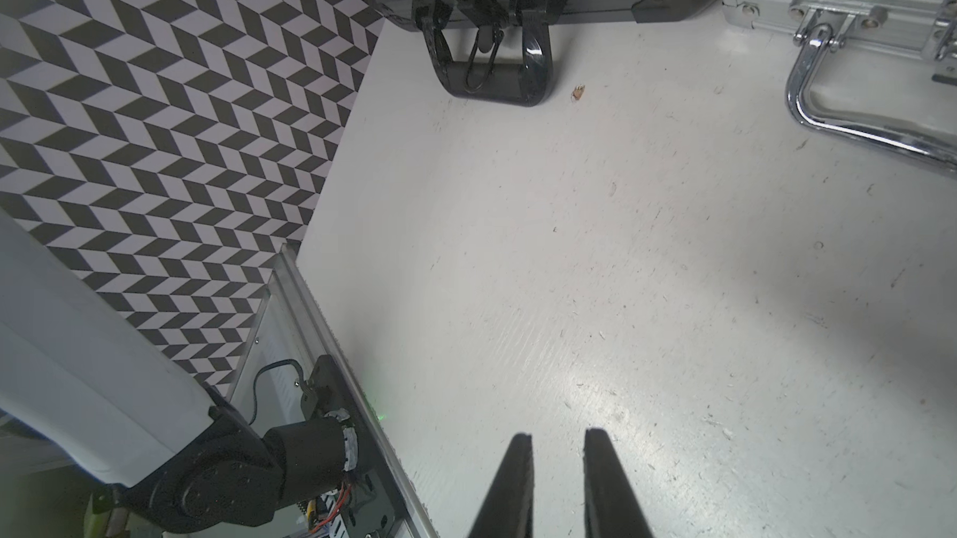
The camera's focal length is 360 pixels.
Q: How far apart sideways are the gripper tips and the chrome handle at (945, 151), and in what direction?
Options: left by 6.3 in | right by 6.3 in
A: right by 6.3 in
Q: what is distance of the chrome handle at (945, 151) to the camera
Options: 5.5 in | 8.7 in | 22.0 in | 13.8 in
A: 5.5 in
Q: For pointing straight at the chrome handle at (945, 151), is the needed shift up or down in the camera frame?
Options: up | down
A: up
